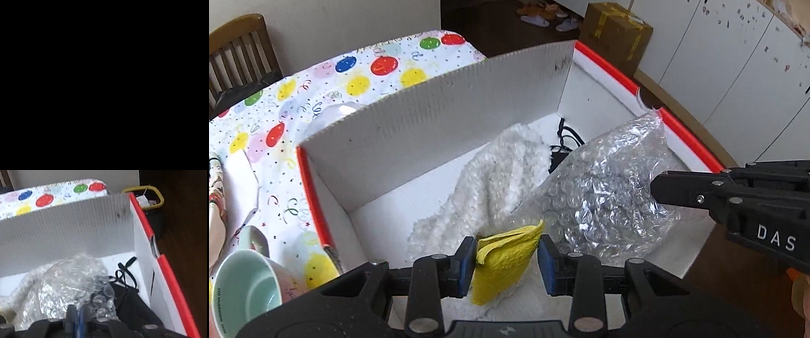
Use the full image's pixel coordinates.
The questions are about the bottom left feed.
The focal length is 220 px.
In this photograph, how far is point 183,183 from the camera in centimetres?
183.9

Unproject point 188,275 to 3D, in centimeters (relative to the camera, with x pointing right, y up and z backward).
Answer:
(47.4, -11.6, -117.3)

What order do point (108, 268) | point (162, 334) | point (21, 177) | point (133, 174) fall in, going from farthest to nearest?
point (133, 174)
point (21, 177)
point (108, 268)
point (162, 334)

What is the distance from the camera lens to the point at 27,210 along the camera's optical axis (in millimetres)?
477

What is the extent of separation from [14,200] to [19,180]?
0.782 metres

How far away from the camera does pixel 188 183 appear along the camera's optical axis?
182.7cm

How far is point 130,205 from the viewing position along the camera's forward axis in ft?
0.944

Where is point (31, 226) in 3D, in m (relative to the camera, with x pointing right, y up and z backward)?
(-0.097, 0.038, -0.291)

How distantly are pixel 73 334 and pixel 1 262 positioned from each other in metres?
0.271

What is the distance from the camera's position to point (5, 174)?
1.040 metres

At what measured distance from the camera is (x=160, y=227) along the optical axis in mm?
1328

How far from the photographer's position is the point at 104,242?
12.93 inches

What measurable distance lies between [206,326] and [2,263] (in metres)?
0.965

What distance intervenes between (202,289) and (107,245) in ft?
3.113

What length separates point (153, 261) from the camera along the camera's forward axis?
0.724 feet

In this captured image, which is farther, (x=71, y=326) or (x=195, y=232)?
(x=195, y=232)

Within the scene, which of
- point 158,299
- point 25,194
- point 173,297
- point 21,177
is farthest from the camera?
point 21,177

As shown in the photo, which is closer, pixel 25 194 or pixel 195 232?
pixel 25 194

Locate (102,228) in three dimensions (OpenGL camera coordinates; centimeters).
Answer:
(-0.2, 3.5, -31.1)

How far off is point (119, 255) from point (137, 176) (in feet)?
3.581

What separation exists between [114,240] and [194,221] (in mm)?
1330

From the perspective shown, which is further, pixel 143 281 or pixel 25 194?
pixel 25 194

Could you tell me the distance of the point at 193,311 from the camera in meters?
1.019
